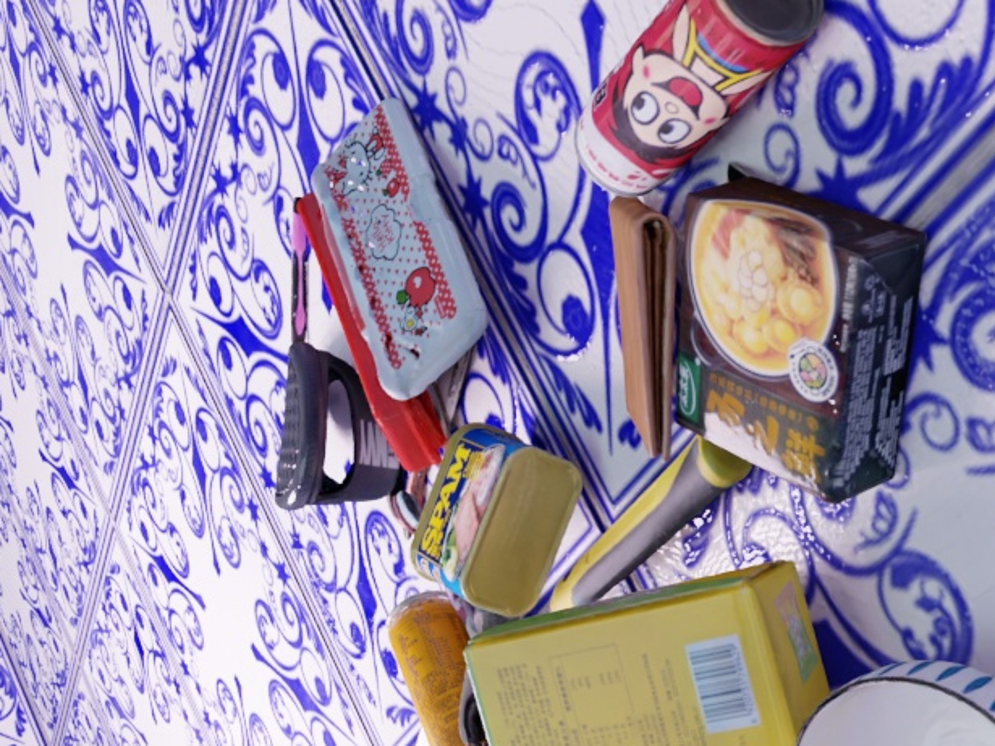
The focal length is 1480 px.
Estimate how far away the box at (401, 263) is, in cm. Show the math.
Opposite edges: (326, 155), (439, 461)
Real size parallel to the image plane ~ 20.0 cm
Size in pixels = sqrt((439 - 326)**2 + (461 - 155)**2) = 326 px
Distance = focal length * real size / size in pixels = 1480 * 20.0 / 326 = 90.8 cm
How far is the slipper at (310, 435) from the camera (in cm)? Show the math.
Opposite edges: (297, 340), (297, 509)
Real size parallel to the image plane ~ 11.8 cm
Size in pixels = 509 - 340 = 169 px
Distance = focal length * real size / size in pixels = 1480 * 11.8 / 169 = 103.3 cm
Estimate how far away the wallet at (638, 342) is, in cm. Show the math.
Opposite edges: (638, 198), (662, 455)
Real size parallel to the image plane ~ 12.5 cm
Size in pixels = sqrt((662 - 638)**2 + (455 - 198)**2) = 258 px
Distance = focal length * real size / size in pixels = 1480 * 12.5 / 258 = 71.7 cm
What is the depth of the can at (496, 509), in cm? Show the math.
Opposite edges: (522, 442), (460, 600)
Real size parallel to the image plane ~ 9.9 cm
Size in pixels = sqrt((522 - 460)**2 + (600 - 442)**2) = 170 px
Distance = focal length * real size / size in pixels = 1480 * 9.9 / 170 = 86.2 cm
